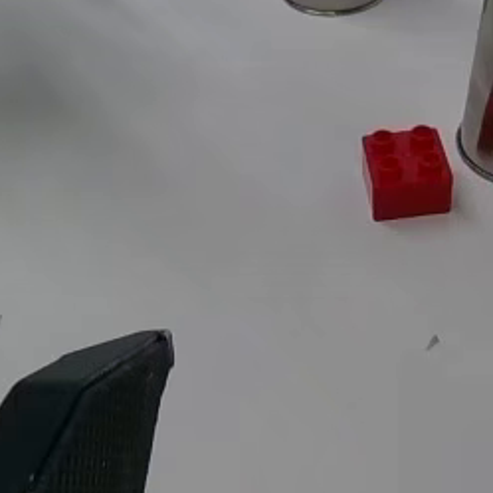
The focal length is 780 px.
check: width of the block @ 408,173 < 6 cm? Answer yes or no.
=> Yes.
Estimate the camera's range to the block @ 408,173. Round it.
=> 29 cm.
